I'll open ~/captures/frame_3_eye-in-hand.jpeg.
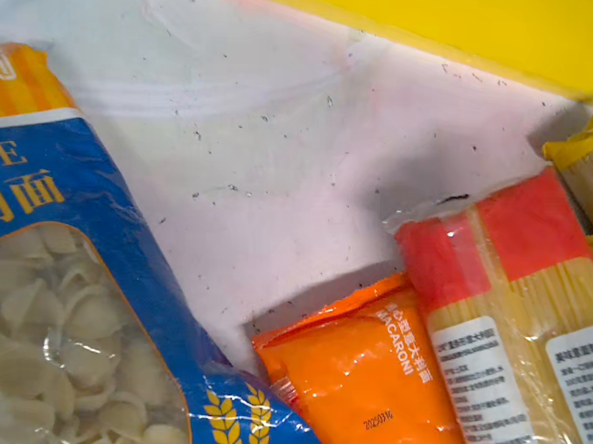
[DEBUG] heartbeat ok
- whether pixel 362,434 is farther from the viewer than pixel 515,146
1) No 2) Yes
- 1) No
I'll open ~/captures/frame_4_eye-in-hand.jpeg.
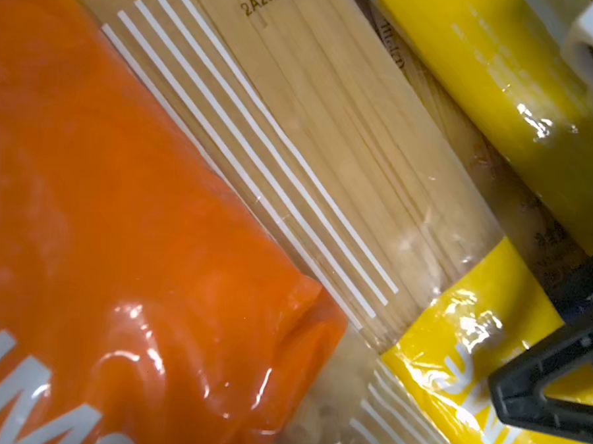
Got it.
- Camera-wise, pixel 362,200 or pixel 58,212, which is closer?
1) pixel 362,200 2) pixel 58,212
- 2) pixel 58,212
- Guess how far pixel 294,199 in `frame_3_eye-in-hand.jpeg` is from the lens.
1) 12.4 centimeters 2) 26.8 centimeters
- 2) 26.8 centimeters
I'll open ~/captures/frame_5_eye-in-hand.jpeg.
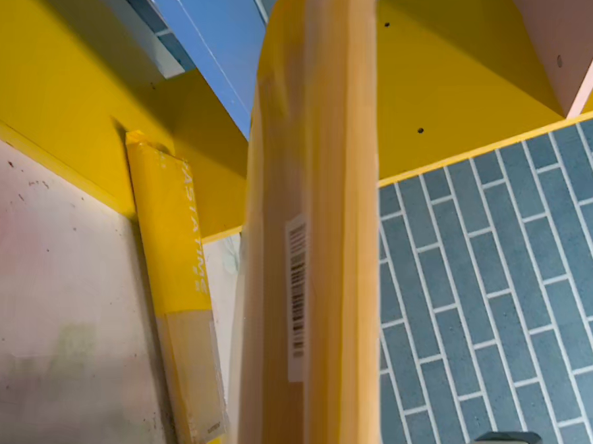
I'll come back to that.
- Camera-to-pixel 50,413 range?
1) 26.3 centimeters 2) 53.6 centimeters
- 1) 26.3 centimeters
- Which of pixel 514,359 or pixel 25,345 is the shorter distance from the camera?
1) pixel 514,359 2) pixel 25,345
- 2) pixel 25,345
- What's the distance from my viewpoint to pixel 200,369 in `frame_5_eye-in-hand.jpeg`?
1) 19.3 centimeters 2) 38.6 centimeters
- 2) 38.6 centimeters
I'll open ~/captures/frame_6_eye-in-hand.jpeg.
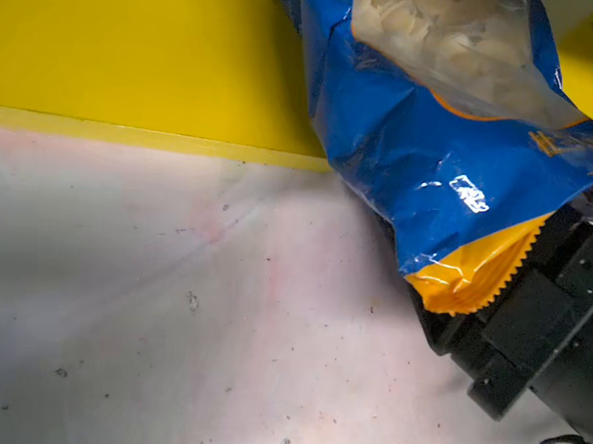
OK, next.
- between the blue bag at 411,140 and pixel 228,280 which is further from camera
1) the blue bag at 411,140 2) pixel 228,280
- 2) pixel 228,280
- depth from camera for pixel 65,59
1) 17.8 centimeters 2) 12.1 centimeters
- 1) 17.8 centimeters
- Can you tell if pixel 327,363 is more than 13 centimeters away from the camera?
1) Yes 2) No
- 1) Yes
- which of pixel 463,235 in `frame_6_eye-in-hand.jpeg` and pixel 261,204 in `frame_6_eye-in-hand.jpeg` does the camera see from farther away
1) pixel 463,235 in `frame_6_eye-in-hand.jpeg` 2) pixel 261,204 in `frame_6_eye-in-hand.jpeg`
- 2) pixel 261,204 in `frame_6_eye-in-hand.jpeg`
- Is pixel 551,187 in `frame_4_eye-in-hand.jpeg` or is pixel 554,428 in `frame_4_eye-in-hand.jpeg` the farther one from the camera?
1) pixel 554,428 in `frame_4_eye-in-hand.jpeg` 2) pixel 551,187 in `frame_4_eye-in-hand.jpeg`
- 2) pixel 551,187 in `frame_4_eye-in-hand.jpeg`
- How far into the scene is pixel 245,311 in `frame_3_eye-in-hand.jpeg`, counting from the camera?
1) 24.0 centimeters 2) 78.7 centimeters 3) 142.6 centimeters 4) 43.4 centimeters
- 1) 24.0 centimeters
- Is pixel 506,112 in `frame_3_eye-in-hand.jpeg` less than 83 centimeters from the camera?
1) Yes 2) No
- 1) Yes
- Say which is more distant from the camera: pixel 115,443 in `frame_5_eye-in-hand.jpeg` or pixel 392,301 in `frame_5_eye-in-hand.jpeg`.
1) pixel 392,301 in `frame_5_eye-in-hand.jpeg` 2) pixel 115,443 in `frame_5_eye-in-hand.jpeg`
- 1) pixel 392,301 in `frame_5_eye-in-hand.jpeg`
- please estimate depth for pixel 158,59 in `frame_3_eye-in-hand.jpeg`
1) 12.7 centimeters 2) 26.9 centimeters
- 2) 26.9 centimeters
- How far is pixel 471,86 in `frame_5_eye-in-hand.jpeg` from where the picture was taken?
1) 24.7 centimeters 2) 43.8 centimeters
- 2) 43.8 centimeters
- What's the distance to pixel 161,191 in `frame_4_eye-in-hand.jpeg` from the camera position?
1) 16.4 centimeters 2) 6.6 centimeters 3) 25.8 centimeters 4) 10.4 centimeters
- 4) 10.4 centimeters
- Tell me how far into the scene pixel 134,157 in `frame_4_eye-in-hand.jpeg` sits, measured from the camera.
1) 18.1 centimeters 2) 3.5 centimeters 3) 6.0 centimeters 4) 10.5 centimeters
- 4) 10.5 centimeters
